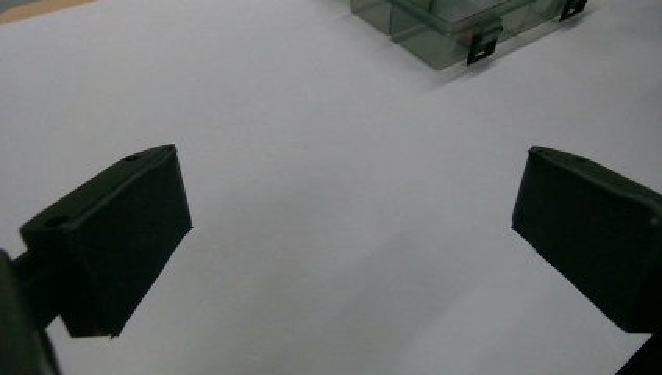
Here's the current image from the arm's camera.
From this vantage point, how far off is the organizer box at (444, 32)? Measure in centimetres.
24.2
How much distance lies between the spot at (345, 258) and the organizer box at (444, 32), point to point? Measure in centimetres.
17.8
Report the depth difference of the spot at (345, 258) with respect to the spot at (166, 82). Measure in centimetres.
-9.3
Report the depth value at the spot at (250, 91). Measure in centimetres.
26.0
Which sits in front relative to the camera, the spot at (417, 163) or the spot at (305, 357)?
spot at (305, 357)
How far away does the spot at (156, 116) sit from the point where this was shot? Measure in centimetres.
24.4
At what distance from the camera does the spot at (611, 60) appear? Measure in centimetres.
27.4
